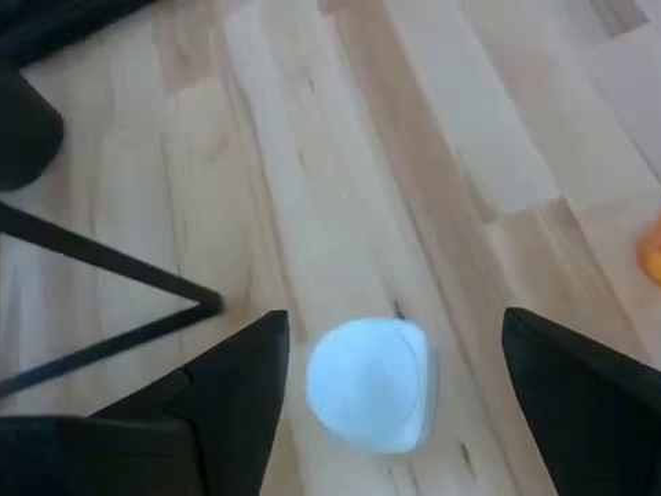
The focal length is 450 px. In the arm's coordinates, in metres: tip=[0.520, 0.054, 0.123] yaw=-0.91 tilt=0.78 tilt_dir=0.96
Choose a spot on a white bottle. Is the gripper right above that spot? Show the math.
White bottle: pixel (371, 383)
Going straight down, the gripper lands at: (419, 355)
Error right in the image: about -0.016 m
Error up in the image: about -0.009 m
Image right, in the arm's axes = (cos(yaw), sin(yaw)) = (cos(-0.91), sin(-0.91)) = (0.614, -0.790)
Image up, in the arm's axes = (-sin(yaw), cos(yaw)) = (0.790, 0.614)
Move = error right * image right + error up * image up = -0.016 * (0.614, -0.790) + (-0.009) * (0.790, 0.614) = (-0.017, 0.007) m
Target = tip + move = (0.520, 0.054) + (-0.017, 0.007) = (0.503, 0.061) m
Distance to move = sqrt((-0.017)^2 + 0.007^2) = 0.018 m
Lined up (within 0.02 m)? 0.018 < 0.02, so yes
